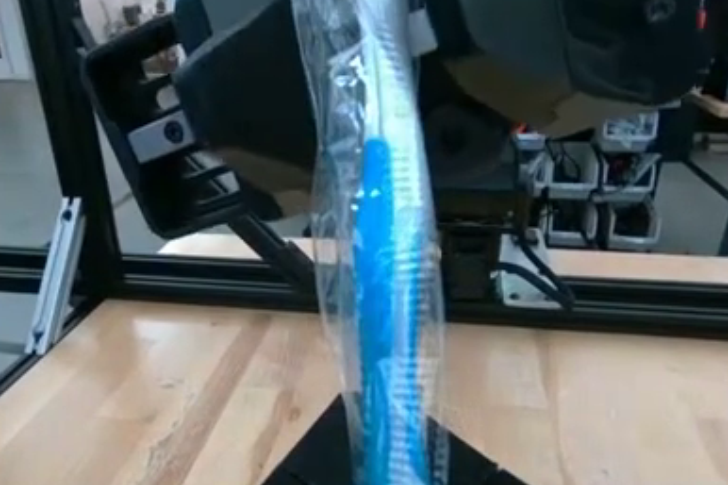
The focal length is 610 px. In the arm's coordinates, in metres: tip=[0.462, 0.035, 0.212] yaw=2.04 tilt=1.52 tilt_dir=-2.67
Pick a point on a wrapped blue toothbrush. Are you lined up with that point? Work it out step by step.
Wrapped blue toothbrush: at (389, 308)
Where the gripper would land if lowered straight down: (365, 414)
Offset right in the image ≈ 0.001 m
Offset up in the image ≈ -0.023 m, ignoring height (the point only appears above the landing spot because of the viewpoint)
Image right, in the arm's axes = (cos(yaw), sin(yaw)) = (cos(2.04), sin(2.04)) = (-0.452, 0.892)
Image up, in the arm's axes = (-sin(yaw), cos(yaw)) = (-0.892, -0.452)
Move = offset right × image right + offset up × image up = 0.001 × (-0.452, 0.892) + (-0.023) × (-0.892, -0.452) = (0.020, 0.011) m
Goal = tip + move = (0.462, 0.035) + (0.020, 0.011) = (0.482, 0.046) m
Length of the move = √(0.020² + 0.011²) = 0.023 m
Lined up (within 0.02 m)? 0.023 ≥ 0.02, so no
